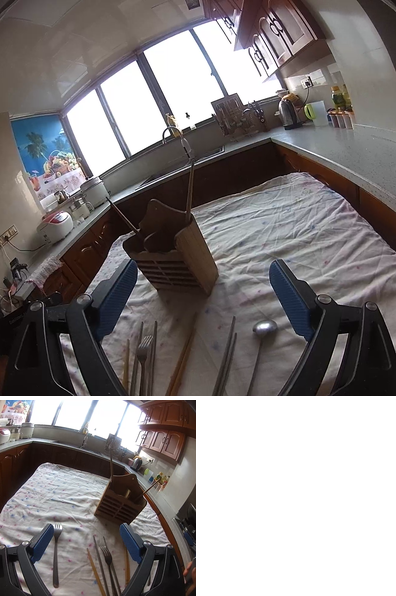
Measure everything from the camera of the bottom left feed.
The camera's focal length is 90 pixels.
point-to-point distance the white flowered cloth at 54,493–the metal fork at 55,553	23.3 cm.
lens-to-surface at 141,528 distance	39.2 cm.
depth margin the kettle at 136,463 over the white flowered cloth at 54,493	101.9 cm.
